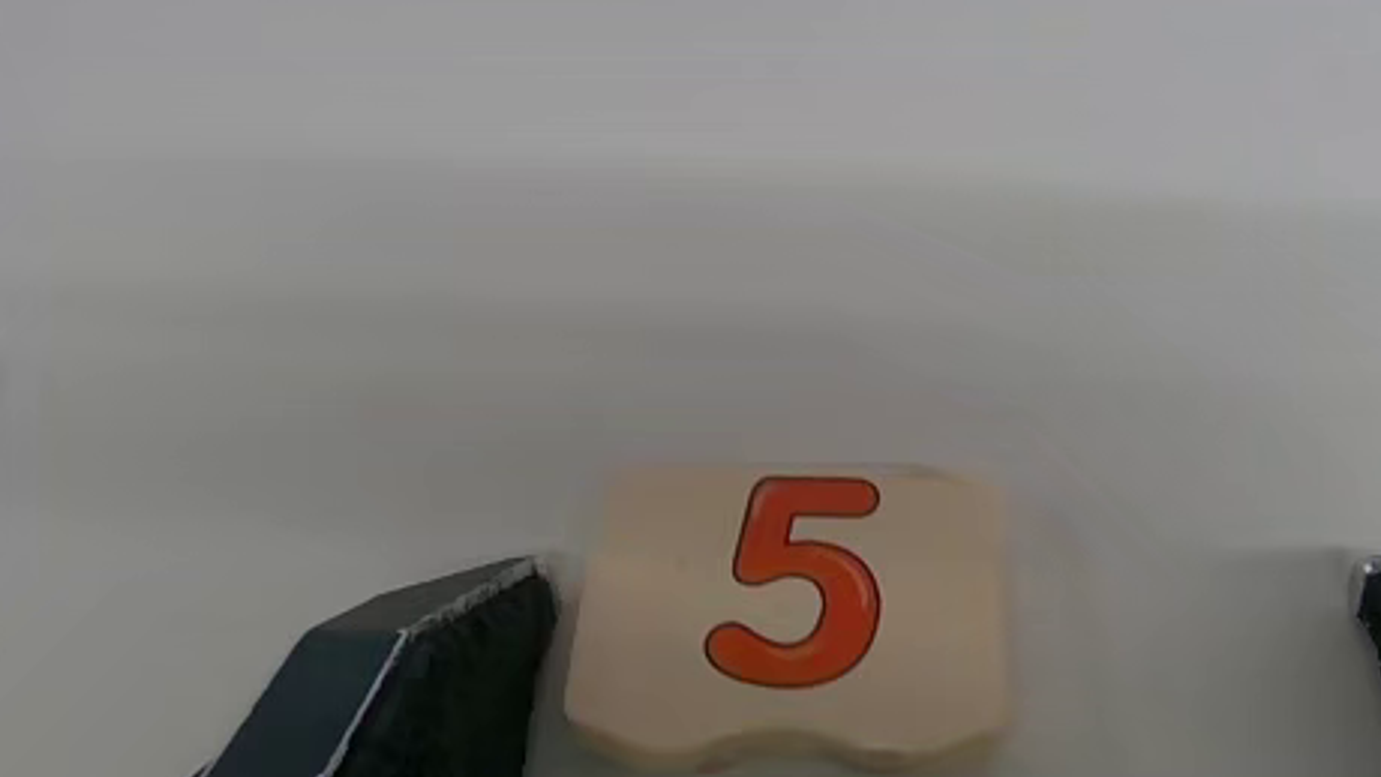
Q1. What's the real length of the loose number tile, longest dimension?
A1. about 3.6 cm

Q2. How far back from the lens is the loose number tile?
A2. about 9.8 cm

